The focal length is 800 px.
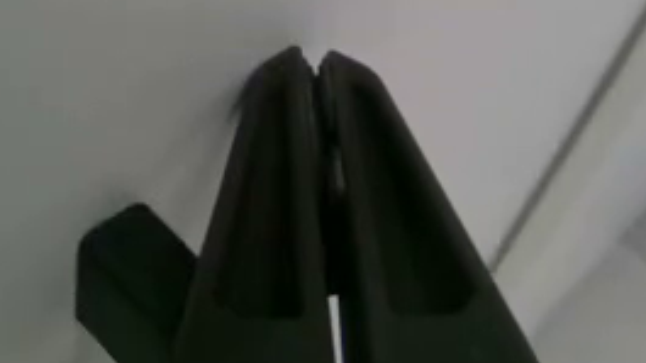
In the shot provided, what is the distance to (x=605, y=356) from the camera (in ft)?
2.980

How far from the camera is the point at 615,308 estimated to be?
95.0 cm

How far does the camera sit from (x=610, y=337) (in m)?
0.926

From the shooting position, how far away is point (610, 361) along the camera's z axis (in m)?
0.905

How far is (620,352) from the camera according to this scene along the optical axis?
91.4 centimetres
